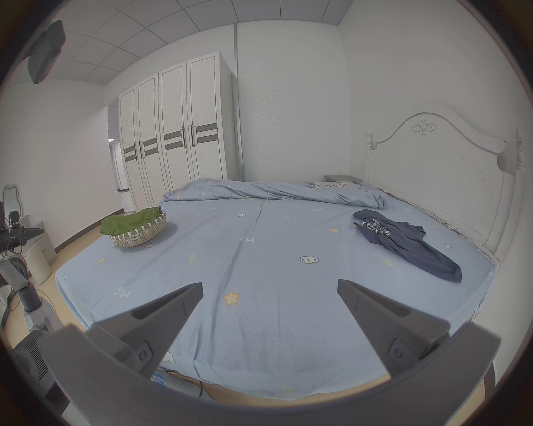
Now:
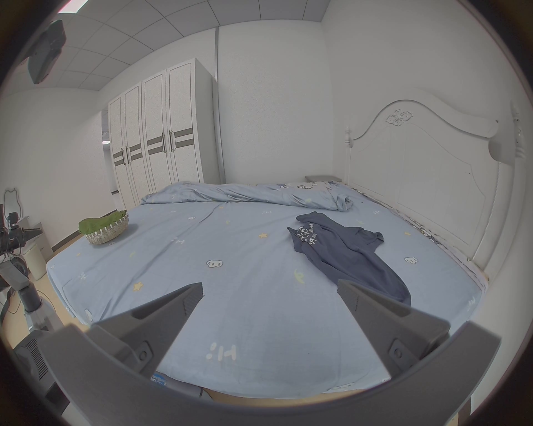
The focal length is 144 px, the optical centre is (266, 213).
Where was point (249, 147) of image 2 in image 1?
[270, 146]
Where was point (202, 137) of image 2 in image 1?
[225, 132]
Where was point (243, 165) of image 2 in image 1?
[263, 163]
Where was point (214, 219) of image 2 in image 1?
[269, 216]
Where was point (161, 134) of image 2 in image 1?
[181, 128]
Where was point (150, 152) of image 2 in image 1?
[167, 147]
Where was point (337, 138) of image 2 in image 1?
[356, 140]
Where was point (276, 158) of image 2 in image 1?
[296, 157]
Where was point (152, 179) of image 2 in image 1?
[168, 176]
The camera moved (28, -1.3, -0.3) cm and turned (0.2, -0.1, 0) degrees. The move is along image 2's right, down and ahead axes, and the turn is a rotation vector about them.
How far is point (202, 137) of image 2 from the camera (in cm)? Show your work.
In image 1: (225, 132)
Lens distortion: too large to triangulate
Estimated depth ≈ 142.3 cm
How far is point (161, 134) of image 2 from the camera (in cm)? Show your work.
In image 1: (181, 128)
Lens distortion: too large to triangulate
Estimated depth ≈ 130.8 cm
